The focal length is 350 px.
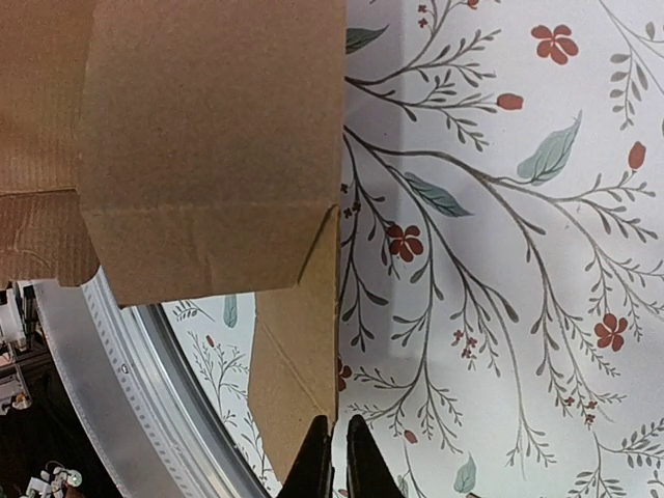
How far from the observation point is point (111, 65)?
0.058 metres

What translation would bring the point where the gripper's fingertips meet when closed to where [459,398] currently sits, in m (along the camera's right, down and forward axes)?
(0.052, 0.011, 0.040)

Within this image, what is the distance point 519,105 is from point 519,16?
0.116 feet

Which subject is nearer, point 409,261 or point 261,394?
point 409,261

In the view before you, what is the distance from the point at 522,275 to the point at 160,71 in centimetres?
12.6

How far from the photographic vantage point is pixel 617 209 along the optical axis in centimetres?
9.2

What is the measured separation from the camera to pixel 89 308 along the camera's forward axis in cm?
33.6

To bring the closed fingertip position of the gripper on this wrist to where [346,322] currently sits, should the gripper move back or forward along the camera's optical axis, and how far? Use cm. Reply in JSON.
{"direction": "forward", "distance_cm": 6.4}

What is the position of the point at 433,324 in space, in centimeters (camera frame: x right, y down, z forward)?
(4.0, 3.1, 13.5)

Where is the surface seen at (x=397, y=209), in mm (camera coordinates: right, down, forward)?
(25, -15, 136)

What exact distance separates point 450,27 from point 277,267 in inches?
4.25

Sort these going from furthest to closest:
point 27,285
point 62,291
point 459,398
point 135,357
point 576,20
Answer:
point 27,285
point 62,291
point 135,357
point 459,398
point 576,20

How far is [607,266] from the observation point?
9.7cm

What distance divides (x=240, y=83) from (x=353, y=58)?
0.274 ft

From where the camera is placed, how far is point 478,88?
0.111 meters

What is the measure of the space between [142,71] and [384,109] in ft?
0.310

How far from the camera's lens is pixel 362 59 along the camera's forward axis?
0.132 m

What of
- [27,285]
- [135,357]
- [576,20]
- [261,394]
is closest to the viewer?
[576,20]

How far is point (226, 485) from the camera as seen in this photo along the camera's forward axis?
248mm

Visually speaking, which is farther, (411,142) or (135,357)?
(135,357)

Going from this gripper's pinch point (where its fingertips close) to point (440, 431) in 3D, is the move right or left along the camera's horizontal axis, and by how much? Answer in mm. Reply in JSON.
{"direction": "right", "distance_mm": 47}

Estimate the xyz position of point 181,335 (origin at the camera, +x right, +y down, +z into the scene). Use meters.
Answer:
(-0.109, 0.063, 0.233)

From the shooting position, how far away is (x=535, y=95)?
0.101 meters

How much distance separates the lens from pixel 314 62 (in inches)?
2.91

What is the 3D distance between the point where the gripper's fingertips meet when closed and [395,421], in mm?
71

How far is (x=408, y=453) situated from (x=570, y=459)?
0.254 ft

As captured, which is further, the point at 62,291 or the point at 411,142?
the point at 62,291
